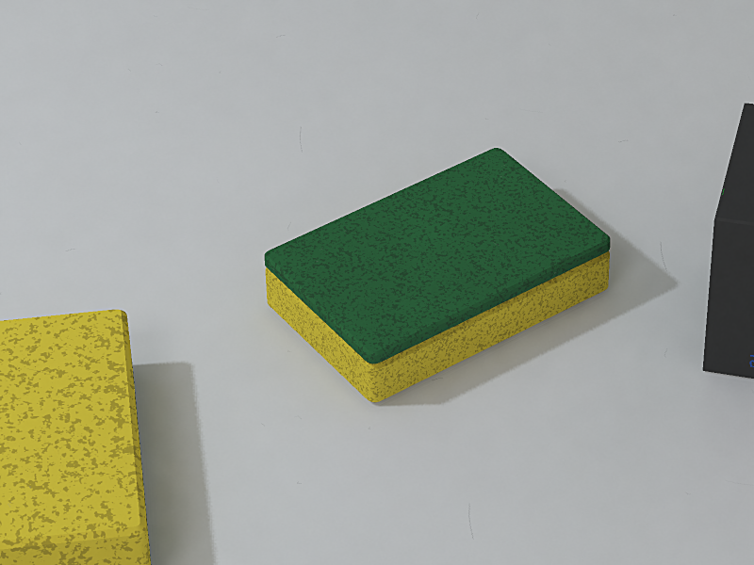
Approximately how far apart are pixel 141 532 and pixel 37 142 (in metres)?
0.257

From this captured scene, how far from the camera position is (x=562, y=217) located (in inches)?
40.16

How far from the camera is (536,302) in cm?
100.3

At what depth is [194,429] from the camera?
97.3 centimetres

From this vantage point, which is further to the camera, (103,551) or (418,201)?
(418,201)

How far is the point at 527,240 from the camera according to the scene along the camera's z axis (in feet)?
3.313

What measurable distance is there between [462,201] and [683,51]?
16.4 centimetres

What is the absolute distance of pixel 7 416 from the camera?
938mm

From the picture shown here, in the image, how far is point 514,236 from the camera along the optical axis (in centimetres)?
101.2

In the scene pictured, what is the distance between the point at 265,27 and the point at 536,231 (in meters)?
0.204

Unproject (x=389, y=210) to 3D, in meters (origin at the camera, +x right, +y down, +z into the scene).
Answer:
(0.005, -0.027, 1.025)

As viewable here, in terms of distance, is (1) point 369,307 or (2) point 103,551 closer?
(2) point 103,551

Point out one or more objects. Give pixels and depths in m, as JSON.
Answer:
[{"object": "sponge", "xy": [436, 273], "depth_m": 0.997}]

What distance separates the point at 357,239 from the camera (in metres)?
1.012

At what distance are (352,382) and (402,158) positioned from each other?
13.8 centimetres

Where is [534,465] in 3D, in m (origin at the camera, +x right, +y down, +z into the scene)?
(0.055, 0.064, 0.956)

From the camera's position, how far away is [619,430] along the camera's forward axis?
968 mm
